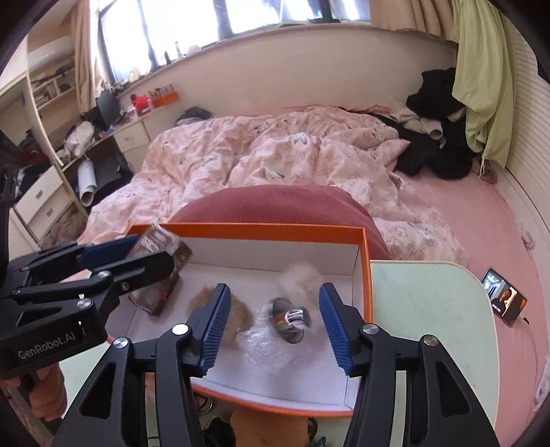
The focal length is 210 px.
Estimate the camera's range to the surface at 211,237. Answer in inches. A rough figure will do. Somewhere near 8 inches.
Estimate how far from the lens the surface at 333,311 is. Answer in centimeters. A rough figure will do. Approximately 9 centimeters.
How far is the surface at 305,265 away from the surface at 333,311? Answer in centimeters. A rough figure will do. I get 10 centimeters.
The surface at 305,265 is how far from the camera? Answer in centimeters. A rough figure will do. Roughly 19 centimeters.
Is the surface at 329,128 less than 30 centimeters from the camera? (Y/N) N
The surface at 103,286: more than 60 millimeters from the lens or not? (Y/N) Y
